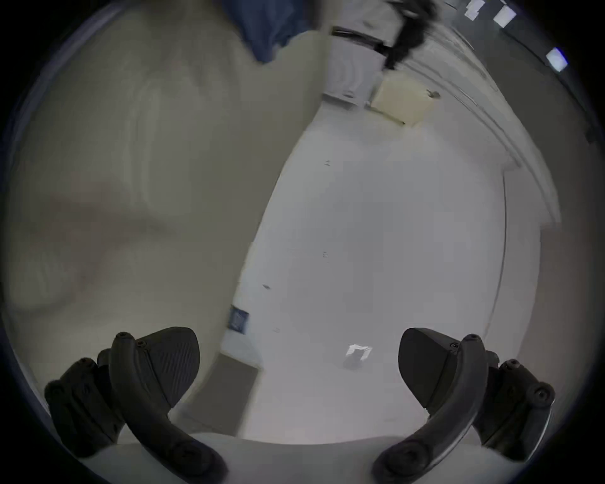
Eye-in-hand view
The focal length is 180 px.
What's the distance to point (460, 256) from the camera position?
=> About 1143 mm from the camera.
How distant is point (266, 331) from point (426, 228)?
=> Around 1413 mm.
Depth of point (266, 331) from the viewer?
=> 1121 mm or so.
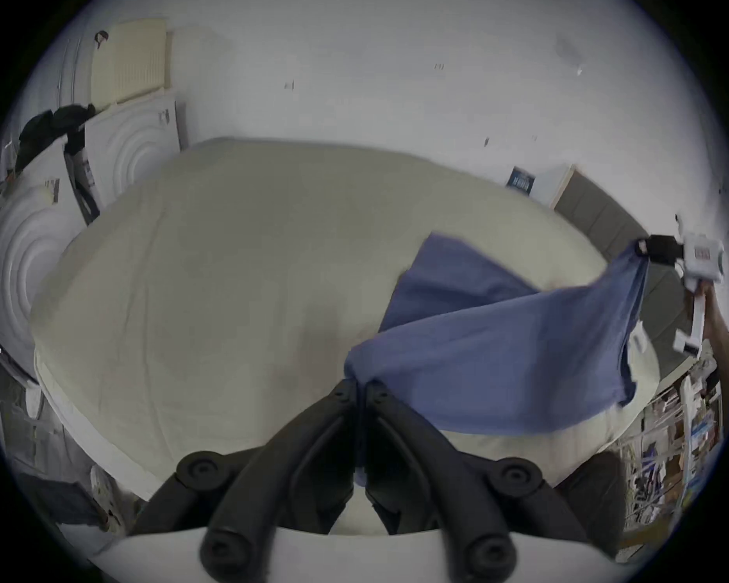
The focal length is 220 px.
What's the distance to point (398, 290) from the camera position?
=> About 307 mm from the camera.
How distant is point (288, 197) from point (538, 248)?
=> Around 695 mm.
Depth of point (349, 255) from the viewer?
=> 343 mm or so.
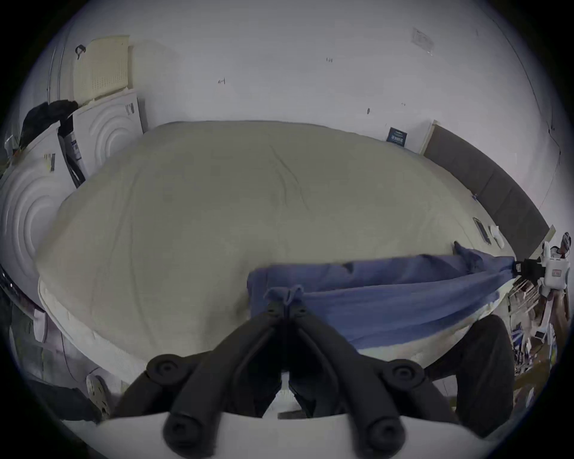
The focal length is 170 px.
What's the distance to point (281, 276) from the camera position?
=> About 201 mm from the camera.
How distant is point (149, 272) from point (239, 151)?
=> Around 427 mm.
Depth of point (160, 186) from the viewer?
=> 328 mm or so.
